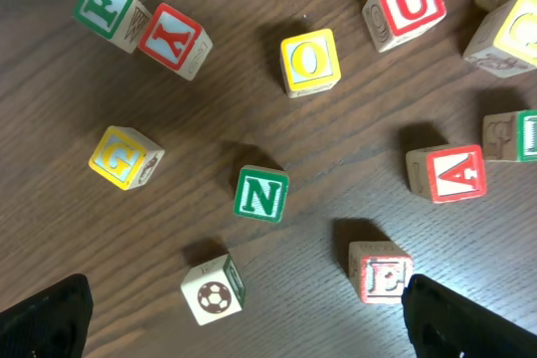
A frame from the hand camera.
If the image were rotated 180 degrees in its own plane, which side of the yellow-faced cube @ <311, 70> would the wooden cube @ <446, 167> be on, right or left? left
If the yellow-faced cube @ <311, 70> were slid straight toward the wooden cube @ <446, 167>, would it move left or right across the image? right
